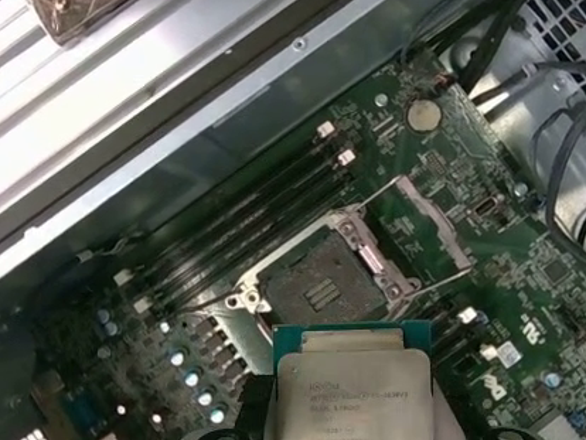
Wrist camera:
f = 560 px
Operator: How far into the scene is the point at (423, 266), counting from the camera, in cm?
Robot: That's 33.8 centimetres.
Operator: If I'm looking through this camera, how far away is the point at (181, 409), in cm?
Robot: Close to 34.7 centimetres.
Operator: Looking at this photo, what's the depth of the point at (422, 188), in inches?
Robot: Approximately 13.3 inches.
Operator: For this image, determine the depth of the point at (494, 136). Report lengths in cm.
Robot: Around 33.6 centimetres.
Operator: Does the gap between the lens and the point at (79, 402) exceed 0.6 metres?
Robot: Nope.
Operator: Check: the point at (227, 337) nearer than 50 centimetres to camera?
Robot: Yep.
